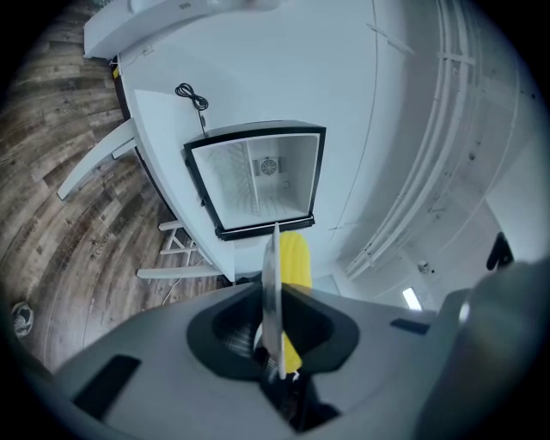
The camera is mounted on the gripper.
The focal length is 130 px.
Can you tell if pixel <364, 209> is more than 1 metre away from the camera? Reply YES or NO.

YES.

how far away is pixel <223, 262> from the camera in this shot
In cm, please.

Around 60.7 centimetres.

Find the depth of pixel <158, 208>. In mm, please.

It's about 959 millimetres away.

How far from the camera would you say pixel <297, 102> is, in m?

0.773 metres, roughly.

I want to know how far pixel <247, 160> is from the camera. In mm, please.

Its depth is about 575 millimetres.

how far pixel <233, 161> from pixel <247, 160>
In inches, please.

Around 2.7 inches, point to point.

